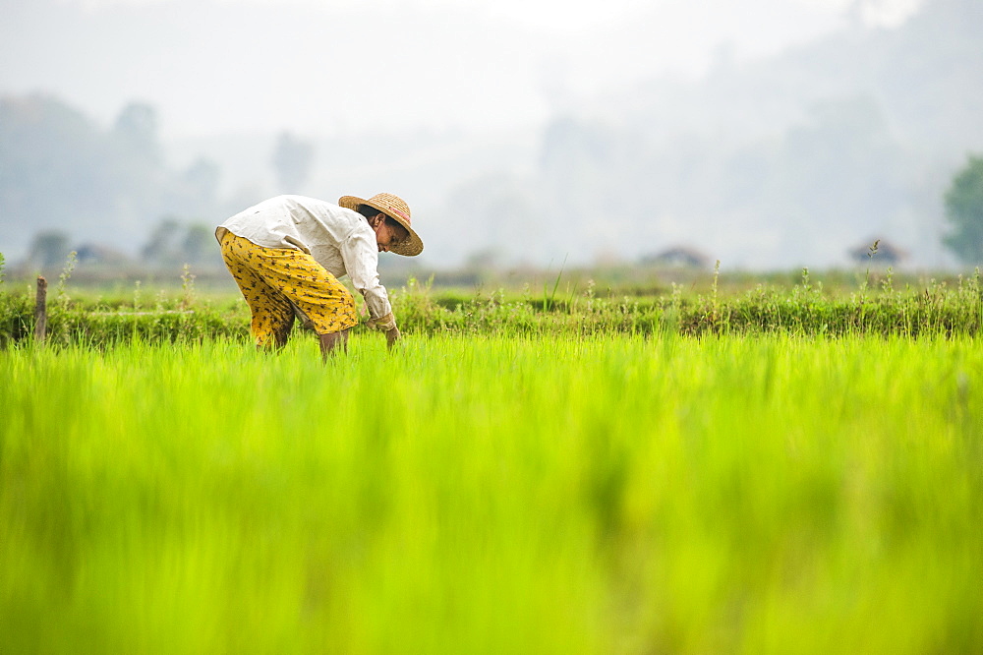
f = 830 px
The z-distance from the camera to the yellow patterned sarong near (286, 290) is 317 centimetres.
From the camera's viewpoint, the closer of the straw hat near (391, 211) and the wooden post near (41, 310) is the straw hat.
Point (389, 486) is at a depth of 161 centimetres.
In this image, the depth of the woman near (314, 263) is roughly 321 centimetres.
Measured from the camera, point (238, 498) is 160 centimetres away.
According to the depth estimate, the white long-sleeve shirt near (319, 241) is 338 centimetres from the camera.
